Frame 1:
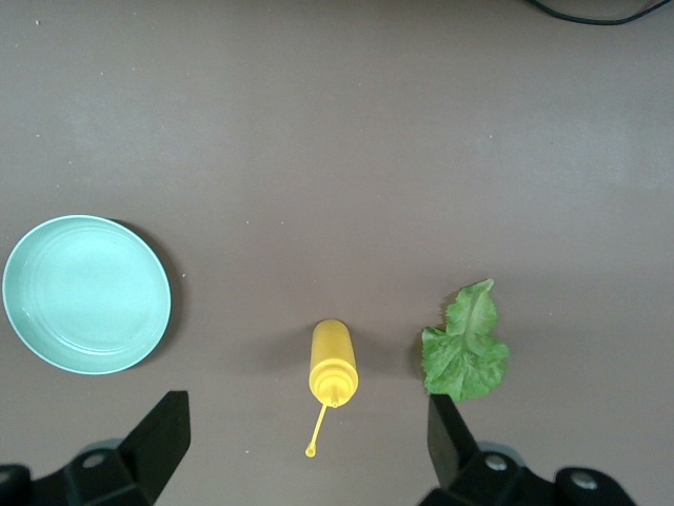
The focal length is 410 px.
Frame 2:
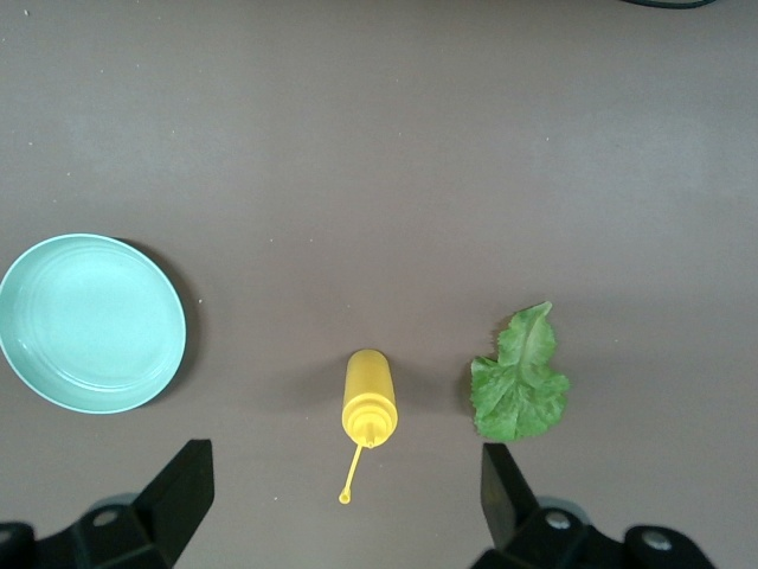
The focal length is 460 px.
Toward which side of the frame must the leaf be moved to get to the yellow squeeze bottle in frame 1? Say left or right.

left

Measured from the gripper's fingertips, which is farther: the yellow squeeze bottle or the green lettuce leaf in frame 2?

green lettuce leaf

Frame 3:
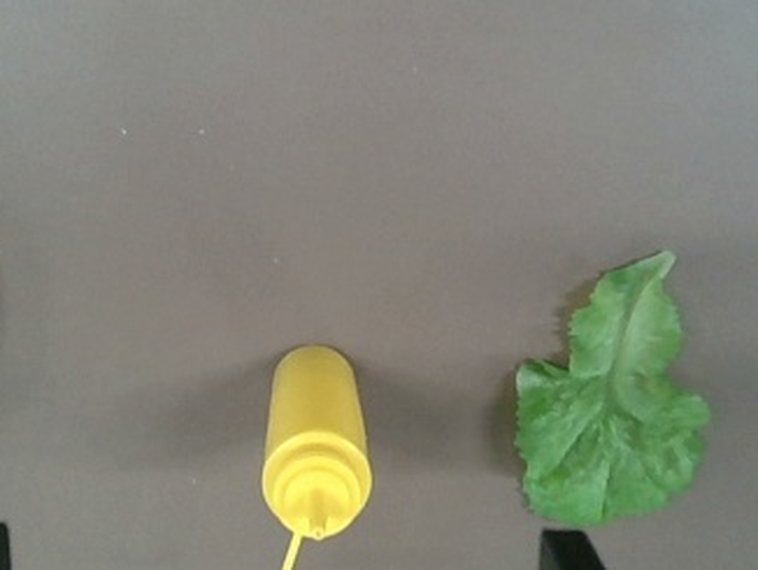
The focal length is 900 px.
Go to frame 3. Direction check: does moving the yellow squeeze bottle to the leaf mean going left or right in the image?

right

